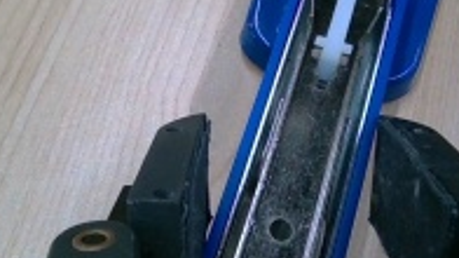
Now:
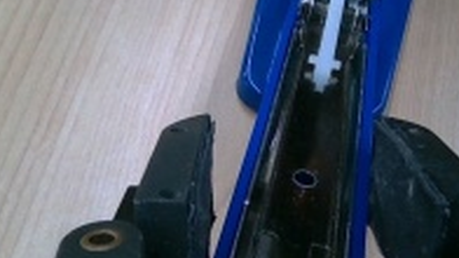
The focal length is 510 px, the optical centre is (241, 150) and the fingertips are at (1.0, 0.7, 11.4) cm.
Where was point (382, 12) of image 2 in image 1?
out of view
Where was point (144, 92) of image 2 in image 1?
[132, 42]
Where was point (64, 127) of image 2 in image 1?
[36, 79]
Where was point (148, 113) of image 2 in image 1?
[136, 67]
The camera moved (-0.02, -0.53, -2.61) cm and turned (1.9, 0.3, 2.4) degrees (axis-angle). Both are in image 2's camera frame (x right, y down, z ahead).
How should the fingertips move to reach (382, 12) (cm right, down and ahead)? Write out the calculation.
Match in image 1: out of view, so can't triangulate
Estimated depth ≈ 17.1 cm
Right of the camera = (x − centre x) × depth ÷ focal length = (382 − 241) × 17.1 ÷ 510 = 4.7 cm
Down from the camera = (y − centre y) × depth ÷ focal length = (12 − 150) × 17.1 ÷ 510 = -4.6 cm
From the fingertips = (right, down, depth) − fingertips = (4.7, -4.6, 17.1) − (1.0, 0.7, 11.4) = (3.7, -5.3, 5.7) cm
Between the fingers? no
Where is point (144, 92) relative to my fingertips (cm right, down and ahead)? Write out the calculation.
Match in image 1: (132, 42)
Lens distortion: small
Without the rotation = (132, 42) rotated by (-1.9, -0.3, -2.4) degrees = (126, 64)
Shift in y = 64 − 92 = -28 px
Pixels from centre = 64 − 150 = -86 px
Depth = (focal length × move down − pixels from centre × move ahead) ÷ shift = (510 × (-0.53) − (-86) × (-2.61)) ÷ (-28) = (-270.3 − 224.46) ÷ (-28) = -494.76 ÷ (-28) = 17.7 cm
Right of the camera = (x − centre x) × depth ÷ focal length = (144 − 241) × 17.7 ÷ 510 = -3.4 cm
Down from the camera = (y − centre y) × depth ÷ focal length = (92 − 150) × 17.7 ÷ 510 = -2.0 cm
From the fingertips = (right, down, depth) − fingertips = (-3.4, -2.0, 17.7) − (1.0, 0.7, 11.4) = (-4.4, -2.7, 6.3) cm
Between the fingers? no
